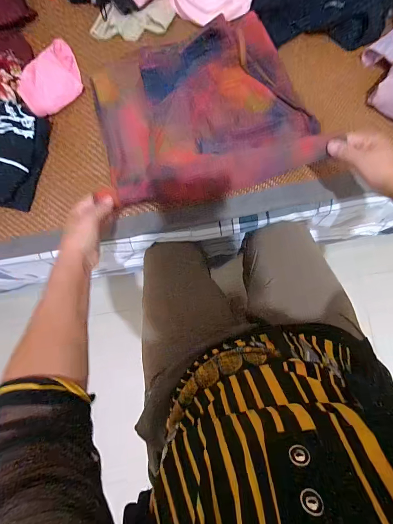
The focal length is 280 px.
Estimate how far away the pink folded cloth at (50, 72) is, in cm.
59.8
